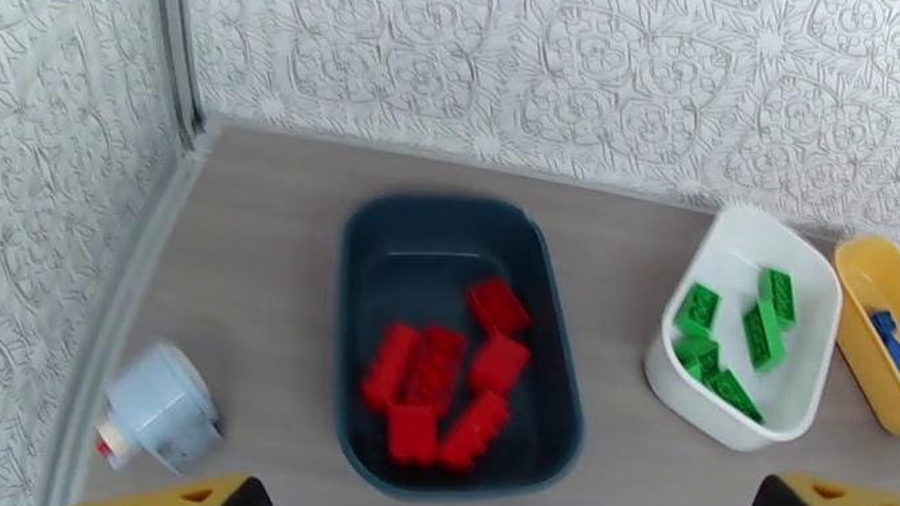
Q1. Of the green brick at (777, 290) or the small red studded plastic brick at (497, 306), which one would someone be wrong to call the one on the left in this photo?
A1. the green brick

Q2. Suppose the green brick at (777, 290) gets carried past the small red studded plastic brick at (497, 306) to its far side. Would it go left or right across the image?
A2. left

